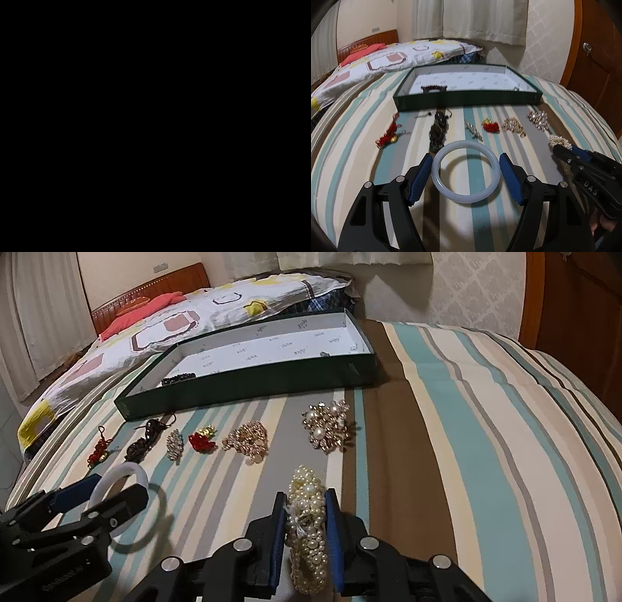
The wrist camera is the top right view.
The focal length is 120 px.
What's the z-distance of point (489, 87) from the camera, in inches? 11.9 inches.
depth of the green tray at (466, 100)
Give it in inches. 8.8 inches.
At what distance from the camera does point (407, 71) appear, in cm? 40.0 centimeters.
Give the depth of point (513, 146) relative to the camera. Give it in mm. 165 millimeters.
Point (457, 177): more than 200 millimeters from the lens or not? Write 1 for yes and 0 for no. 0
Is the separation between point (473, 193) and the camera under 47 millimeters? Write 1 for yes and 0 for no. 0
